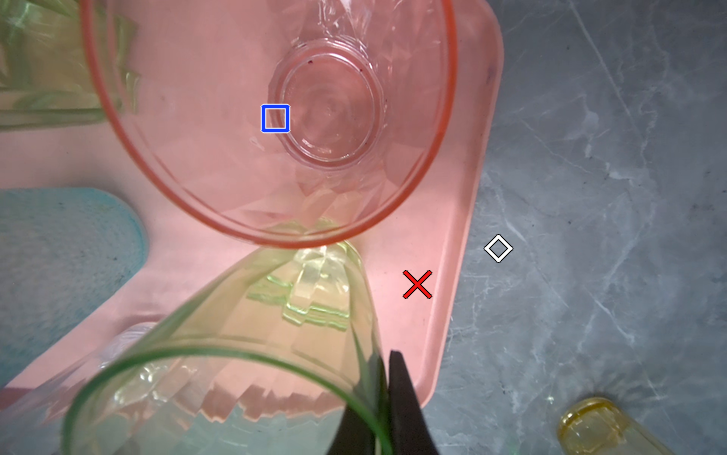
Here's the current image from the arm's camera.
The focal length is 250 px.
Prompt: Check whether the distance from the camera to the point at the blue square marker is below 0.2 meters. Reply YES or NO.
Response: YES

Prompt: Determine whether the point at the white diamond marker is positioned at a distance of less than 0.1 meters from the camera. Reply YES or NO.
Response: NO

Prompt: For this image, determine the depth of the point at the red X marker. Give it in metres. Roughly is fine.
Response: 0.18

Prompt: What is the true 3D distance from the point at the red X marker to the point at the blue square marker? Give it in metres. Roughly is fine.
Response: 0.13

